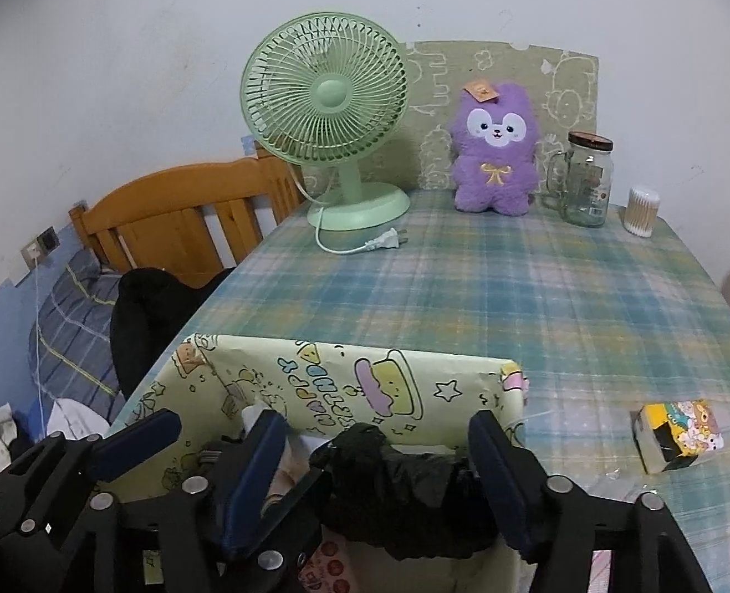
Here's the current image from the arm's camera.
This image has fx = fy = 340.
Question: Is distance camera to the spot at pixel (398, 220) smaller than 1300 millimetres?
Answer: Yes

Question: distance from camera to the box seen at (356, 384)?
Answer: Somewhere near 17.5 centimetres.

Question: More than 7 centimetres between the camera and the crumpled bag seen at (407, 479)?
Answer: Yes

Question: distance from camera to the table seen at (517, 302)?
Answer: Maybe 32.6 centimetres.

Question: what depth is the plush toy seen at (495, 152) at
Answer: Around 44.6 centimetres.

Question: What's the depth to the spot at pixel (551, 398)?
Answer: 23.0 centimetres or so.

